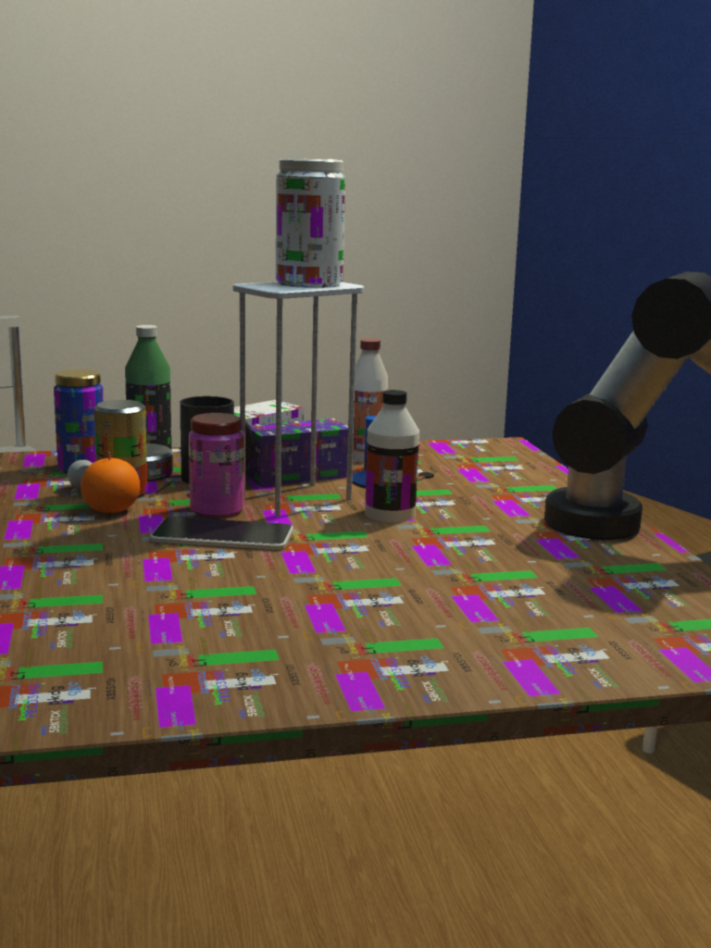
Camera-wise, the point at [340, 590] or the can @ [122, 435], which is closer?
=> the point at [340, 590]
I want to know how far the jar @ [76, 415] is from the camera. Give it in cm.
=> 150 centimeters
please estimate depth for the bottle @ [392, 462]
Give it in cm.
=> 134 centimeters
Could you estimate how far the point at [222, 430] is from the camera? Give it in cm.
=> 133 centimeters
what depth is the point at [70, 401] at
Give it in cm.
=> 149 centimeters
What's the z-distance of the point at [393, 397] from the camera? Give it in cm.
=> 134 centimeters
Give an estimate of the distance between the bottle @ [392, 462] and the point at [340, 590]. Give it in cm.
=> 25 centimeters
